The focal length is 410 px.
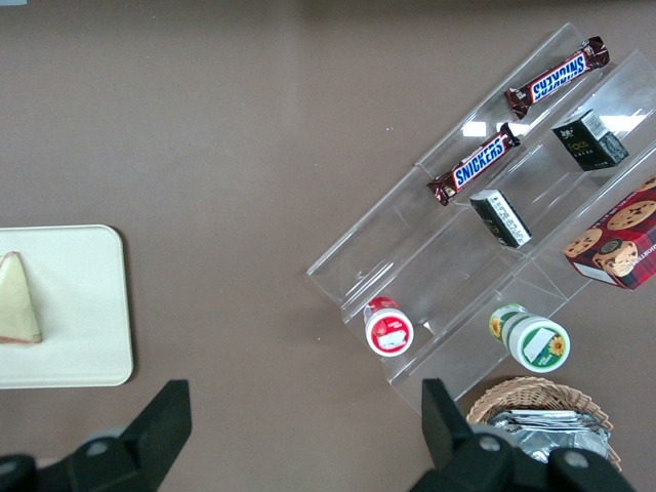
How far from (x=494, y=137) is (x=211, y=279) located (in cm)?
45.0

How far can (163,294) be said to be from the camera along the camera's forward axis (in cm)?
63.3

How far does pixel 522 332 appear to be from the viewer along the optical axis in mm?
383

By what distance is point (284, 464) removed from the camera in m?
0.661

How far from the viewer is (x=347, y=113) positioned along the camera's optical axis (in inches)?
23.64

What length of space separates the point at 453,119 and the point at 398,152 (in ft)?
0.305

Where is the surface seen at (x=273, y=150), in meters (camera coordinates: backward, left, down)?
(-0.608, 0.091, -0.139)

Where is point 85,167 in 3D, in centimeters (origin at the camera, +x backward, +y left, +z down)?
(-61.7, 37.4, -11.4)

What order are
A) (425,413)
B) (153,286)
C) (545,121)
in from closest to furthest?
(425,413), (545,121), (153,286)

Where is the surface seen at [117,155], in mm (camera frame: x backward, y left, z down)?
(-614, 326, -132)

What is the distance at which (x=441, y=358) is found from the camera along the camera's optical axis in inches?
22.37

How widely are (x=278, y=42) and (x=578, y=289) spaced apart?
53.6cm

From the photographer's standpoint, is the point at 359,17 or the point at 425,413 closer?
the point at 425,413

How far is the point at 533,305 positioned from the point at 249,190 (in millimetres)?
421

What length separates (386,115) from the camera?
60.1 cm

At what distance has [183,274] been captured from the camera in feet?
2.066

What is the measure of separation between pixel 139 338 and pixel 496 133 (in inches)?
23.78

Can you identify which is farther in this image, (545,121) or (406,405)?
(406,405)

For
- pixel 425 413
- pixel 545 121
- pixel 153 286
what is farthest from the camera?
pixel 153 286

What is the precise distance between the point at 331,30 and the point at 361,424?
1.974 ft

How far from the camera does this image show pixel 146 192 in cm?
61.9

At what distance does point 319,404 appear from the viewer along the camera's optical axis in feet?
2.124
